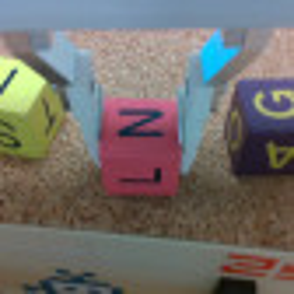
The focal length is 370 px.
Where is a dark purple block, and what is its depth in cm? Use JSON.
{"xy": [264, 127], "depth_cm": 16.0}
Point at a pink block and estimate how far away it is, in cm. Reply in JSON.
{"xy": [141, 148], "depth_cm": 16.4}
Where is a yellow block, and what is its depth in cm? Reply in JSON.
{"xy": [26, 110], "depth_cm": 16.6}
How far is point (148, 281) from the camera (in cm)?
22.2
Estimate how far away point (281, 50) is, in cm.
23.8
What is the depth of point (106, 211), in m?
0.175
